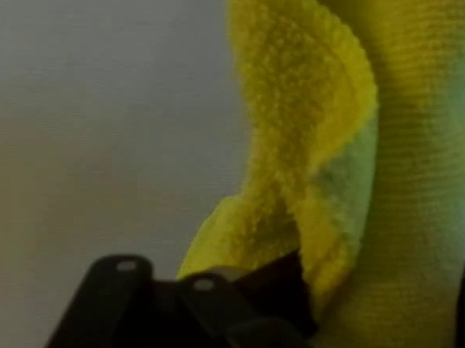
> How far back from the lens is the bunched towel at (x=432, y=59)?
About 12.2 cm
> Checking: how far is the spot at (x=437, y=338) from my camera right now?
About 12.9 cm
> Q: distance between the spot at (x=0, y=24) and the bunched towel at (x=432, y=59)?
About 26.7 cm
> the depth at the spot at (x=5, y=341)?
About 44.5 cm
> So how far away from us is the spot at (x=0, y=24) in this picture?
About 32.0 cm
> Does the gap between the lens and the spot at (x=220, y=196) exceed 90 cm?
No
